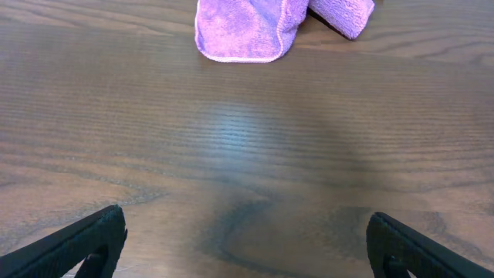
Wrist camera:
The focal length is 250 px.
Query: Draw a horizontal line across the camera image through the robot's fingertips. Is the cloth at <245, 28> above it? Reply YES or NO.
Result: YES
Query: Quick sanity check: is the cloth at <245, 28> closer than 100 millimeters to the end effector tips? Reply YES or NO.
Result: NO
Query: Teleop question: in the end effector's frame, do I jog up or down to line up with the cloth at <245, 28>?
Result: up
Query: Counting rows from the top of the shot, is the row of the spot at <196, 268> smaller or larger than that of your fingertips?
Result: larger
